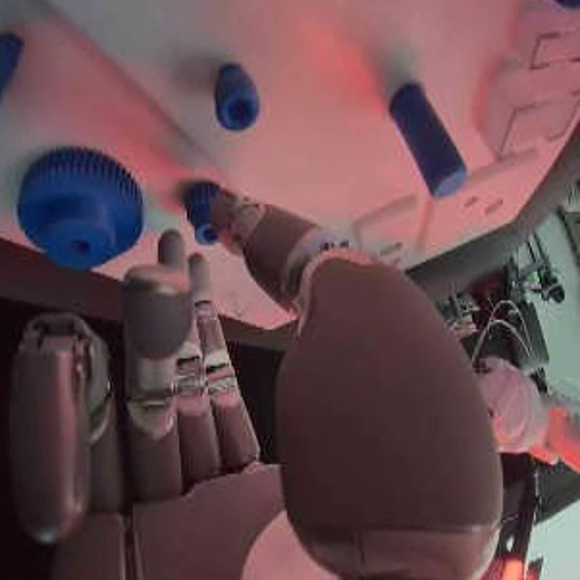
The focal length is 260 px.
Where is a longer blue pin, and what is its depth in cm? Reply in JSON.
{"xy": [426, 137], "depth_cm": 7.6}
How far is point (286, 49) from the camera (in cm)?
6.5
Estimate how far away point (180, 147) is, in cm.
9.9
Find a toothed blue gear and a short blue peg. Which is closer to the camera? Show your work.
Toothed blue gear: pixel (79, 205), depth ≈ 8.9 cm
Short blue peg: pixel (234, 93), depth ≈ 6.2 cm
Comparison: 6.2 < 8.9
Closer to the camera: short blue peg
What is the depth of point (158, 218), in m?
0.135
